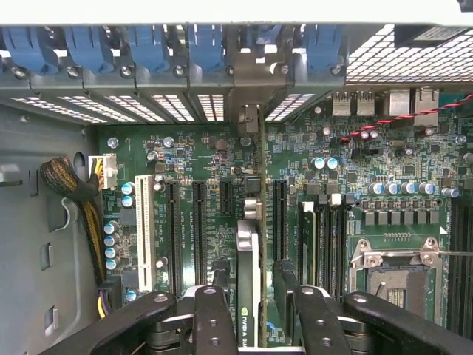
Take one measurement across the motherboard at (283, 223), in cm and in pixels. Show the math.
Actual size ≈ 27.3 cm
Edges: (105, 245), (452, 204)
Apparent size = √((452 − 105)² + (245 − 204)²) = 349 px
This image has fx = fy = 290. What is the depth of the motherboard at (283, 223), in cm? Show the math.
Depth = focal length × actual size ÷ apparent size = 290 × 27.3 ÷ 349 = 22.7 cm
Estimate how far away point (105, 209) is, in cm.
22.1
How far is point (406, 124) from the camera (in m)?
0.20
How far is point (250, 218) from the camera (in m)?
0.17
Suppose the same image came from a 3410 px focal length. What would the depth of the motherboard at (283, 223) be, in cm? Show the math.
Depth = focal length × actual size ÷ apparent size = 3410 × 27.3 ÷ 349 = 266.7 cm
